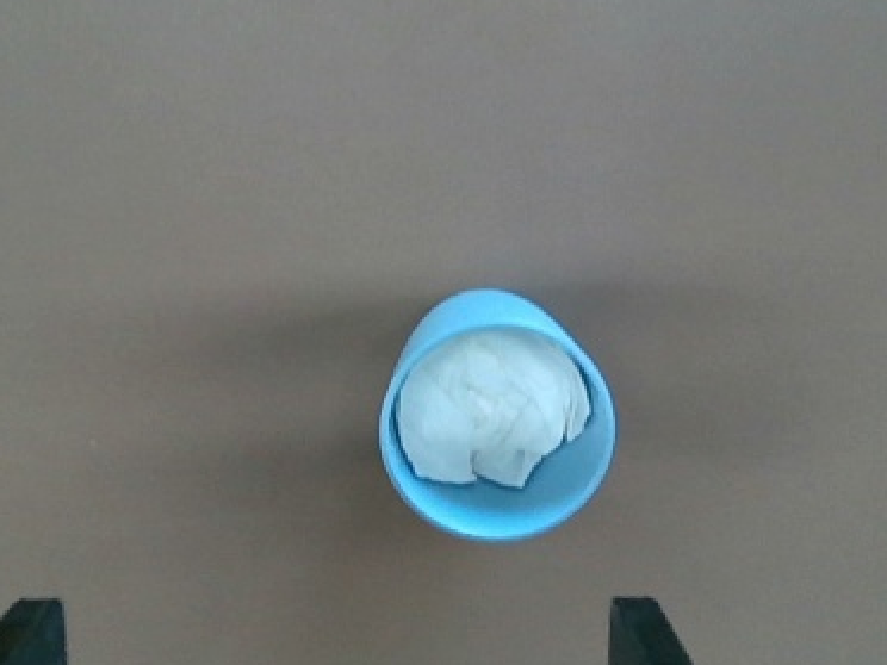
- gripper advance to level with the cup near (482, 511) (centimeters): 16.6
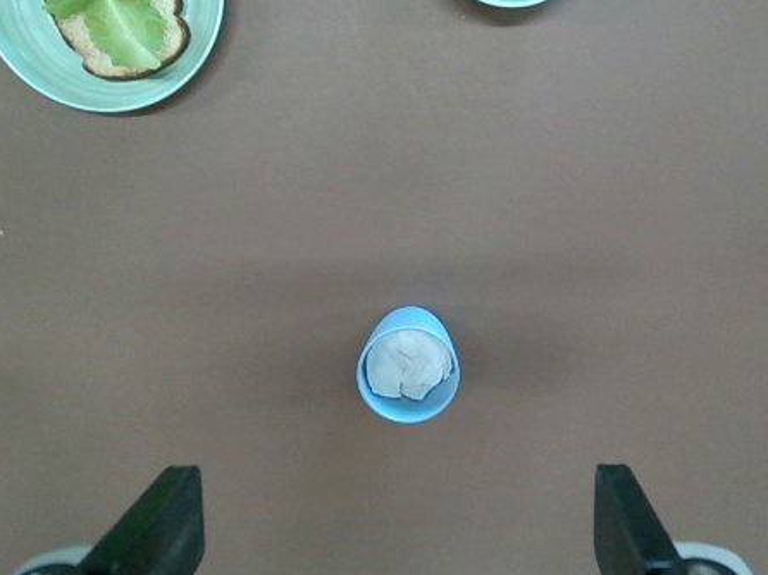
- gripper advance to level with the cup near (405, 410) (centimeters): 36.0
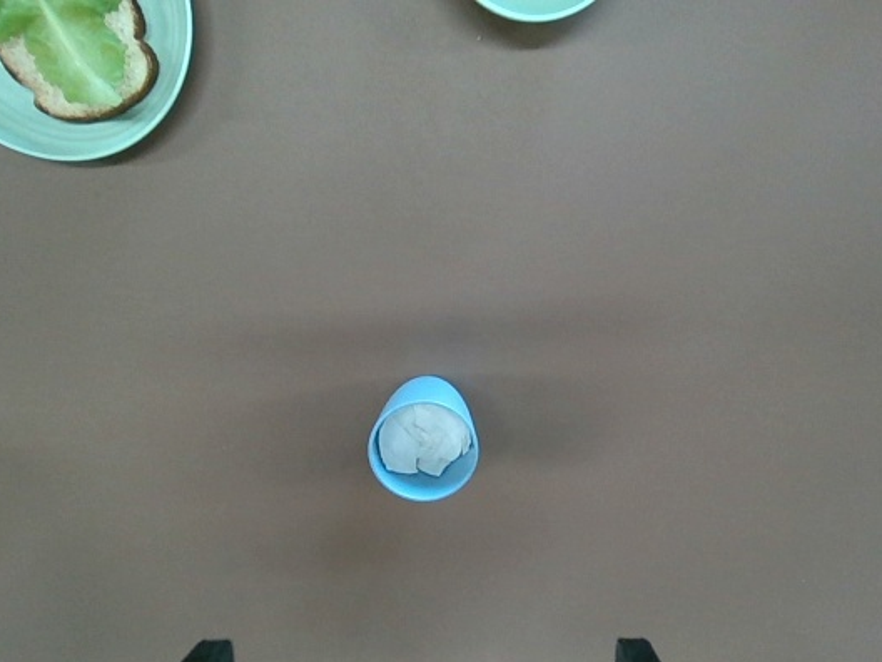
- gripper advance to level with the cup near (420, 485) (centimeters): 32.7
